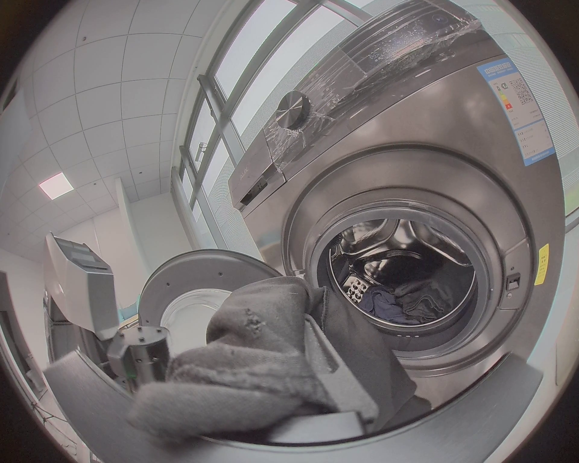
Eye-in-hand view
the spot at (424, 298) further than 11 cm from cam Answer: Yes
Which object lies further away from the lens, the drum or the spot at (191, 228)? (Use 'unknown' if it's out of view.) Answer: spot at (191, 228)
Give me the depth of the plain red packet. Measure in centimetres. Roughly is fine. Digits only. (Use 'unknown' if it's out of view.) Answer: unknown
